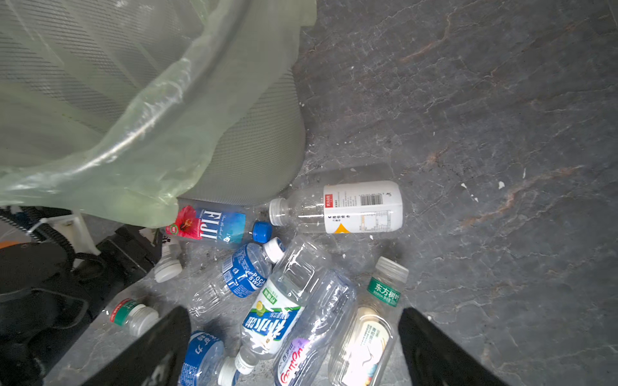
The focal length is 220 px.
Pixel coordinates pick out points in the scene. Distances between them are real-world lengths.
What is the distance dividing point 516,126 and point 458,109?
81 millimetres

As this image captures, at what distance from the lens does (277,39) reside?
0.13 m

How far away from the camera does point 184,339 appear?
3.53 inches

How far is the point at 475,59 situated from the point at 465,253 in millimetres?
289

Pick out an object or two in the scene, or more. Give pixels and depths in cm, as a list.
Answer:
- white-label bottle [361,206]: 28.3 cm
- green-label bottle [384,291]: 29.1 cm

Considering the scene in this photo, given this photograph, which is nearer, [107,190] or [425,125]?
[107,190]

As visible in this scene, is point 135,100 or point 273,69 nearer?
point 135,100

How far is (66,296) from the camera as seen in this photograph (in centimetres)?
19.9

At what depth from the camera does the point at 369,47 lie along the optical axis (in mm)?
388

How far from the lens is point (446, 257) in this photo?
31.6 centimetres

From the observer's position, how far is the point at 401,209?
274mm

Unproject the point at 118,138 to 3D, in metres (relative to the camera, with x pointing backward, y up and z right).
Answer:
(-0.100, 0.024, -0.083)

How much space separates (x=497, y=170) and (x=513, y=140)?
4.9cm

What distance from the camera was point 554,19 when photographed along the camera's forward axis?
0.34m

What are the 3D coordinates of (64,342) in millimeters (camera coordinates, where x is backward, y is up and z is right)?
(-215, -139, -232)

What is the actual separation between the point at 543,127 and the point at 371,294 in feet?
1.11

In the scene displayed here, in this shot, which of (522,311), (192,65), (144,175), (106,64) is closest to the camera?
(192,65)

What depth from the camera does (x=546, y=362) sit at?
27.8 cm
